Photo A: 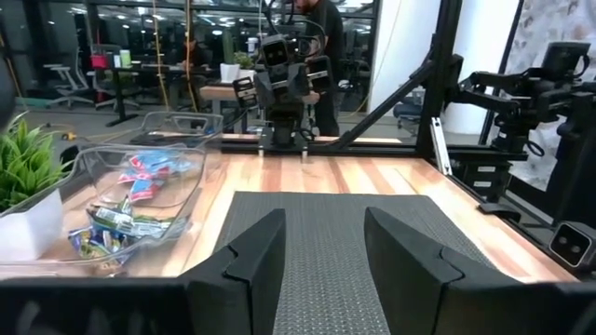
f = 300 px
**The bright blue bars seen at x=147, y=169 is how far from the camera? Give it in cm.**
55.3 cm

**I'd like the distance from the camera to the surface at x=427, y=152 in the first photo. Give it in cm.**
77.2 cm

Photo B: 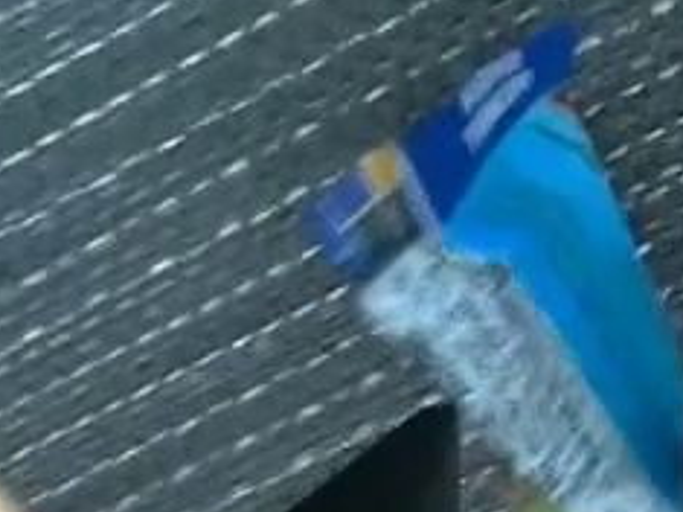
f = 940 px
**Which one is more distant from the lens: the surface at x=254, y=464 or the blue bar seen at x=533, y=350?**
the surface at x=254, y=464

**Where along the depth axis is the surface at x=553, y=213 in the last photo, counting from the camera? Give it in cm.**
10.5 cm

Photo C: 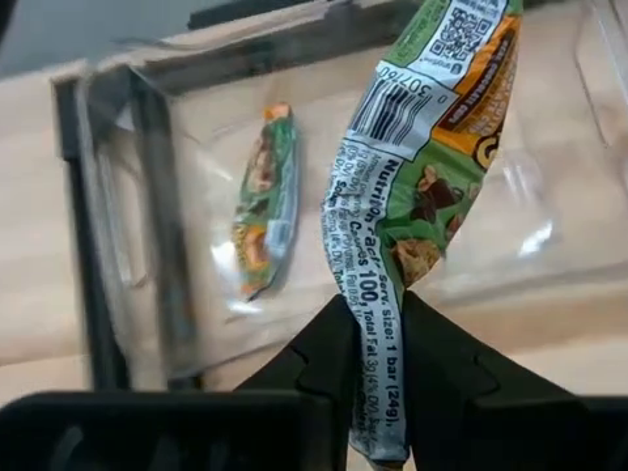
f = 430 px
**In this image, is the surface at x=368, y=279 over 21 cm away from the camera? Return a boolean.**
false

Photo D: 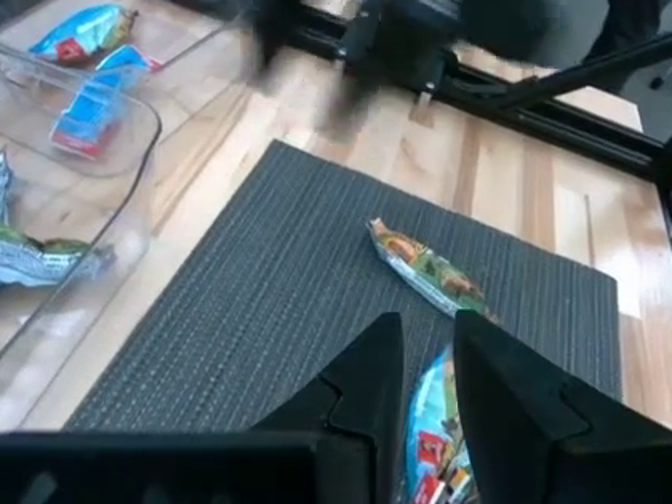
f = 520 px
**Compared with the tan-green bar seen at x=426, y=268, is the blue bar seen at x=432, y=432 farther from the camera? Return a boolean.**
false

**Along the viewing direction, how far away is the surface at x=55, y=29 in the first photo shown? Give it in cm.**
410.3 cm

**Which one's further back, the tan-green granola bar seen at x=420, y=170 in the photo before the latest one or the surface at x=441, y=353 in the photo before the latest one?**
the tan-green granola bar seen at x=420, y=170 in the photo before the latest one

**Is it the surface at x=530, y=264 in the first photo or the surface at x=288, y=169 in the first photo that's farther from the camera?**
the surface at x=288, y=169 in the first photo

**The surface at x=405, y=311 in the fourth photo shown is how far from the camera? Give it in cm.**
41.1 cm

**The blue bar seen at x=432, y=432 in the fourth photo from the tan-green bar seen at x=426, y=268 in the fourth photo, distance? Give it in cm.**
14.0 cm

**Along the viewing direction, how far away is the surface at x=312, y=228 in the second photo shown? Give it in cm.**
13.0 cm

